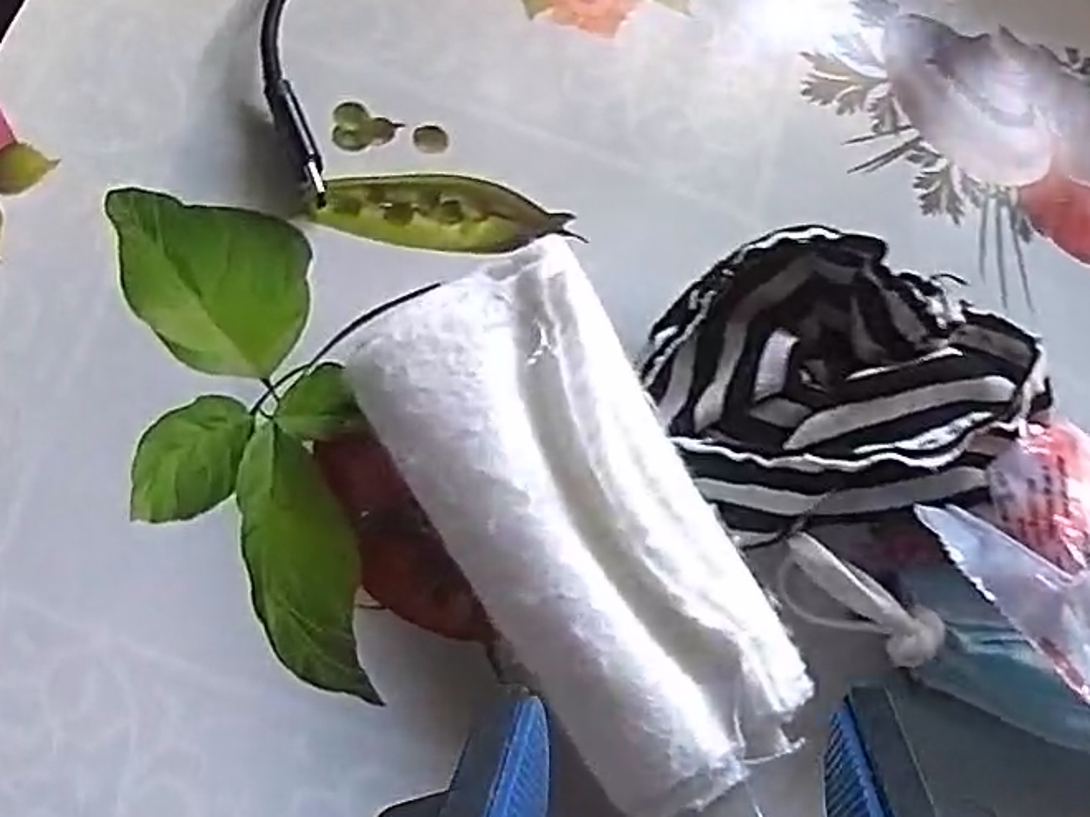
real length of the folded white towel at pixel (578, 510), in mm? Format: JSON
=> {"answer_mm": 104}
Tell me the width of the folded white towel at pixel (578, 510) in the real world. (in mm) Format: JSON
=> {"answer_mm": 43}
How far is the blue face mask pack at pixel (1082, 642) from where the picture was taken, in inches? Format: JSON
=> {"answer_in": 7}
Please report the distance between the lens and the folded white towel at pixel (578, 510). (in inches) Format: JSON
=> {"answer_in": 7}
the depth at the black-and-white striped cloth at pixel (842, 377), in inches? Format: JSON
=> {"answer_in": 7}
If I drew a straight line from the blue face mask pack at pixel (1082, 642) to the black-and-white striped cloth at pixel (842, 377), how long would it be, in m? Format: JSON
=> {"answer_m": 0.07}
